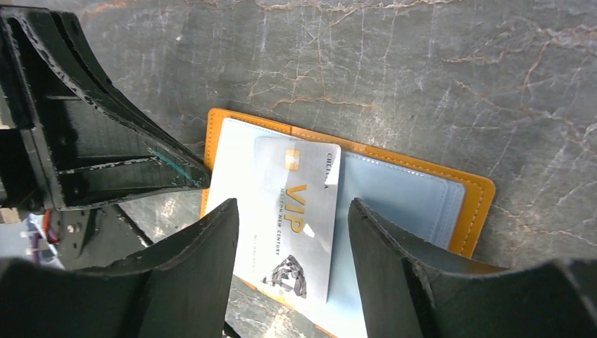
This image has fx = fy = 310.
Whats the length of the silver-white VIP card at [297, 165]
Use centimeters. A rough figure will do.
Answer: It's 9 centimeters long.
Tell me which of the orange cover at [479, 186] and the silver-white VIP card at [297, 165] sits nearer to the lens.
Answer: The orange cover is the nearer one.
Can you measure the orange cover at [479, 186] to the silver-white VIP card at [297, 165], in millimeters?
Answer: Approximately 86 millimeters.
